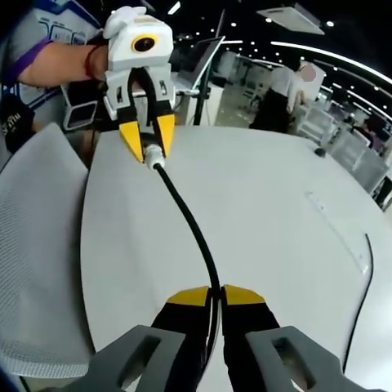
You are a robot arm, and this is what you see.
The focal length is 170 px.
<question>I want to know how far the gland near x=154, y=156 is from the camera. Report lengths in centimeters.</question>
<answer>17.4 cm</answer>
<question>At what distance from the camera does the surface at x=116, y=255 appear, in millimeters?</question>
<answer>246 mm</answer>
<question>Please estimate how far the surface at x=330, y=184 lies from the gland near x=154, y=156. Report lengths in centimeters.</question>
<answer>69.0 cm</answer>
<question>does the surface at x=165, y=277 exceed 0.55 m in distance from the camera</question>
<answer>No</answer>
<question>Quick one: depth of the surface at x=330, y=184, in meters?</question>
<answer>0.543 m</answer>
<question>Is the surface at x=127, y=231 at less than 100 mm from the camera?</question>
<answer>No</answer>
